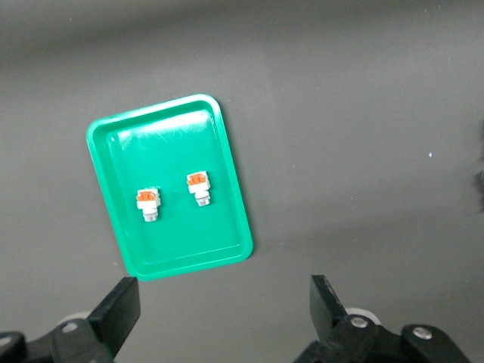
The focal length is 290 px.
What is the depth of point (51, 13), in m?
0.548
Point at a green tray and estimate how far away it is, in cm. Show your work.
Pixel: (148, 147)
Edges: (149, 106), (189, 272)
Size in pixels = sqrt((189 - 149)**2 + (272 - 106)**2) = 171 px
Physical size ~ 33.3 cm
Distance = focal length * physical size / size in pixels = 290 * 33.3 / 171 = 56.5 cm
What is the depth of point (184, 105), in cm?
54.5
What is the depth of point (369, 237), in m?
0.591
